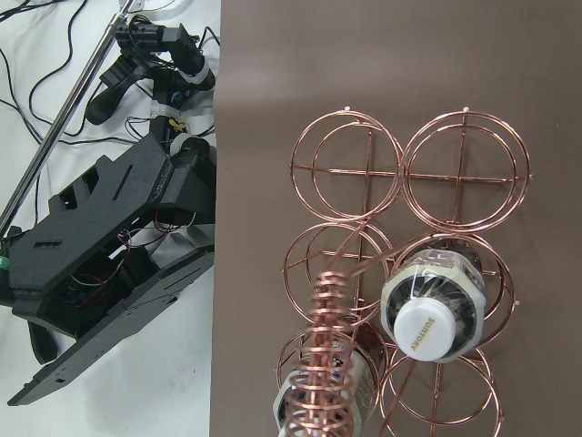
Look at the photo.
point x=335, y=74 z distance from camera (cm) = 49.1
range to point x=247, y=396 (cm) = 52.9
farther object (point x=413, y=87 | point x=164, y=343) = point x=164, y=343
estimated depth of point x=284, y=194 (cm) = 51.7
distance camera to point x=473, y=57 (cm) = 43.3
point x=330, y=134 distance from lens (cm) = 48.8
